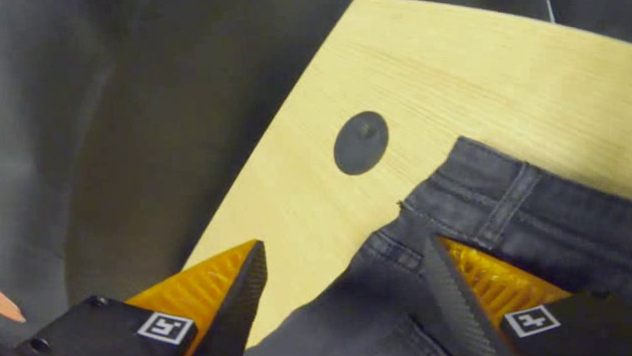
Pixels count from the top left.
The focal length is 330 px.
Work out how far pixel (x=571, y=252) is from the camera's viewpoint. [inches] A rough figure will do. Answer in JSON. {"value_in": 4}
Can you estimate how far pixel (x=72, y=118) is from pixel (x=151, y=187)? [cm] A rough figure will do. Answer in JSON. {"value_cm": 12}
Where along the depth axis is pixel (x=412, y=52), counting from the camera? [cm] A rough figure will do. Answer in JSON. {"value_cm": 22}
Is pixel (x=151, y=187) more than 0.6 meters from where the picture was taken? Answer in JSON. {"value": false}
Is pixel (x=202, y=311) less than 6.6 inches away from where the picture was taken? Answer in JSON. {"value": true}
